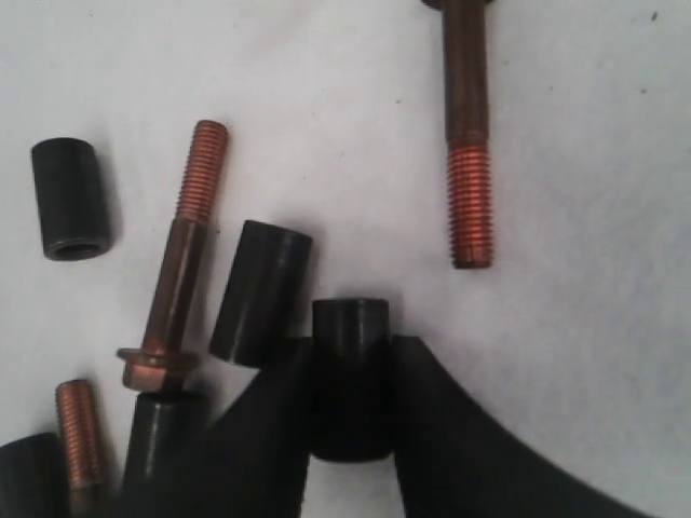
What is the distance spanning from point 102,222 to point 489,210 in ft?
0.37

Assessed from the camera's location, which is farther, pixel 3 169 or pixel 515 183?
pixel 3 169

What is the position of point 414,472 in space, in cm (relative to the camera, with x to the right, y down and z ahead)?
(1.2, 4.1, 9.4)

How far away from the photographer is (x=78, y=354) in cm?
16.0

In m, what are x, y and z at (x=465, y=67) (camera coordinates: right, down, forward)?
(0.027, -0.037, 0.119)

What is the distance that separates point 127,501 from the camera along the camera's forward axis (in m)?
0.06

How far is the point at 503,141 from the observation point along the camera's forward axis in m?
0.12

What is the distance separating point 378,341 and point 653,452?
5.8 centimetres

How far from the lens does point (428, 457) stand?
8.0cm

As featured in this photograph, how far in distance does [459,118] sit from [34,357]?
14.5 centimetres

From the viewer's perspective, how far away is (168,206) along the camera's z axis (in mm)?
155

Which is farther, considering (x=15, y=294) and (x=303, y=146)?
(x=15, y=294)

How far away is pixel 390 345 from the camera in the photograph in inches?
4.47

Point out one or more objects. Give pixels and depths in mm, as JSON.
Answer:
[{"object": "black sleeve", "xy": [351, 321], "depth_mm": 108}]

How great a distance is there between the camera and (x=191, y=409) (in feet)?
0.45

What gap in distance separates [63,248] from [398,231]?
0.10 m

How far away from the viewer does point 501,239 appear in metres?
0.12

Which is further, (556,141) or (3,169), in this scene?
(3,169)
